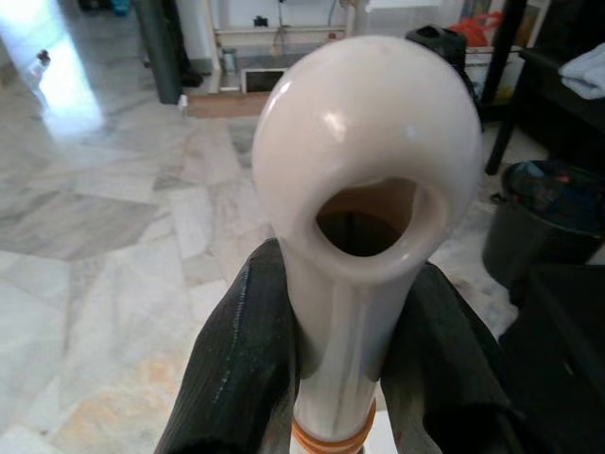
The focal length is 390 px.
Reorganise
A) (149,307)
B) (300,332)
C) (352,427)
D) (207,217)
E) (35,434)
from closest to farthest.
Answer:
(300,332)
(352,427)
(35,434)
(149,307)
(207,217)

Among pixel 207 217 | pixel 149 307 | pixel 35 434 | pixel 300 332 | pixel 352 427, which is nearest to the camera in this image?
pixel 300 332

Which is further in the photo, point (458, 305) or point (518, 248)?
point (518, 248)

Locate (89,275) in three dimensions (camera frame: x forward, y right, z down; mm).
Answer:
(1029, -587, 127)

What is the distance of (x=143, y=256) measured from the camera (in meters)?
1.087

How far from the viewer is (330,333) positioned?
0.065 metres

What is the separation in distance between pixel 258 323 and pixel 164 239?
1151 millimetres

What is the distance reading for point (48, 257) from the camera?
107.1cm

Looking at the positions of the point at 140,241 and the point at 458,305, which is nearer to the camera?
the point at 458,305

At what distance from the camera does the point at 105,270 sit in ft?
3.427

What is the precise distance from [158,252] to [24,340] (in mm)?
369

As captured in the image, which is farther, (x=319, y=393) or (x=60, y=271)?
(x=60, y=271)

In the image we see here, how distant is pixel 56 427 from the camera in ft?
2.558

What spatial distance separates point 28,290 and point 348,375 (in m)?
1.176

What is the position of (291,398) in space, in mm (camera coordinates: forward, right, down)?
(65, -3, 29)

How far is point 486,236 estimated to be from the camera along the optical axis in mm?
1176

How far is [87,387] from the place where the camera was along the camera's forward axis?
0.830 metres

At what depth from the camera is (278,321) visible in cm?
6.5

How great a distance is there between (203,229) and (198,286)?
220 mm

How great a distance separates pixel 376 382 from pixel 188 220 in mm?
1182

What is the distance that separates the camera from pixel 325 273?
0.057 metres

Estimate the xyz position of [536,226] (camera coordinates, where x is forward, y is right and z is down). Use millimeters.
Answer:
(877, 527, -5)

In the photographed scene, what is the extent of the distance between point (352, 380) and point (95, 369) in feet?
3.155
